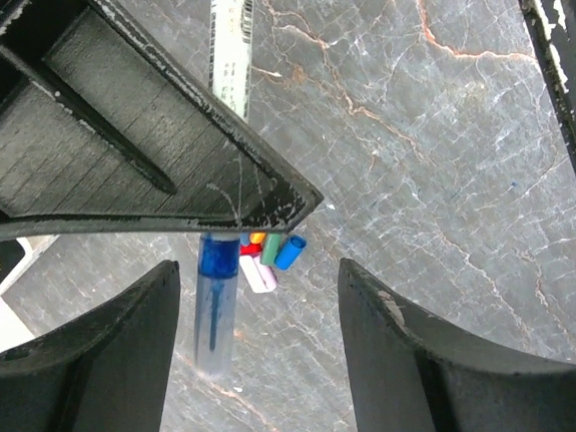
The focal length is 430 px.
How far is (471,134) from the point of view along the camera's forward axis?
0.289m

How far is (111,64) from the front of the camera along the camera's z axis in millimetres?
101

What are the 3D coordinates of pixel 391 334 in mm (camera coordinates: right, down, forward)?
(20, 23, 87)

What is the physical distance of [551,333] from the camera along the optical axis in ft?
1.122

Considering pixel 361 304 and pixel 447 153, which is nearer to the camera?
pixel 361 304

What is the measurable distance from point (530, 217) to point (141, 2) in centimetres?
31.8

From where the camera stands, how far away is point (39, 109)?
0.326 ft

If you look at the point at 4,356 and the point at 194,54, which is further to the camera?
the point at 194,54

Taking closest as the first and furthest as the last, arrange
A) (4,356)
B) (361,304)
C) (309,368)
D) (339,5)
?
(4,356) → (361,304) → (339,5) → (309,368)

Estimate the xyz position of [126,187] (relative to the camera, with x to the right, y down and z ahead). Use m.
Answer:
(-0.041, -0.007, 0.108)

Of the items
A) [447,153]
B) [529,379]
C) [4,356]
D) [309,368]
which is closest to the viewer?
[529,379]

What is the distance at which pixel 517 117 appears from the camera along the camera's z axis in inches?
10.84

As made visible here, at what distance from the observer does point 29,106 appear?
0.323ft

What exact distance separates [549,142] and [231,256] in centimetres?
23.8

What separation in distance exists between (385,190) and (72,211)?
10.10 inches

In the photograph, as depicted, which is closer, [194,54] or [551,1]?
[551,1]

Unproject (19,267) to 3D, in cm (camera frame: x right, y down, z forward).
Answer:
(-25.5, 4.8, 39.4)

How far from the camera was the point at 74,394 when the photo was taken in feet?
0.207

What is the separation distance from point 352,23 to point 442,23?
0.054m

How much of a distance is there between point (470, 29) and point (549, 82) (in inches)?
2.19

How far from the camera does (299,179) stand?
11.8cm

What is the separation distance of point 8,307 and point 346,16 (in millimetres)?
622

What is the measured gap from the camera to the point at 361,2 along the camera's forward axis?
271mm
